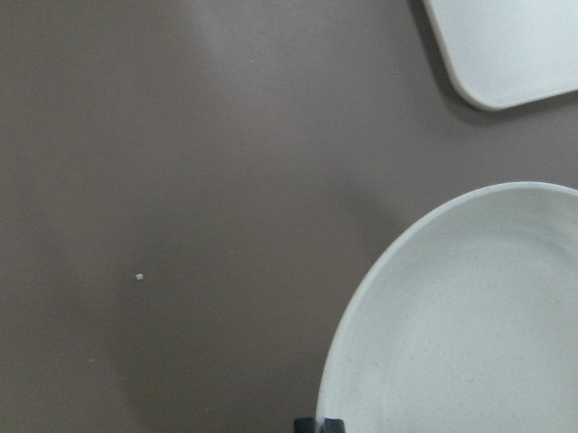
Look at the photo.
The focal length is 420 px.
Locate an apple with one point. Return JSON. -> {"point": null}
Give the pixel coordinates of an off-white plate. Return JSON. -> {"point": [470, 325]}
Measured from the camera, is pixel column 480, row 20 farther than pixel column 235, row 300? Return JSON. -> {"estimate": true}
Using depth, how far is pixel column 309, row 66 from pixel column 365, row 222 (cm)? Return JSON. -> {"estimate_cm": 11.8}
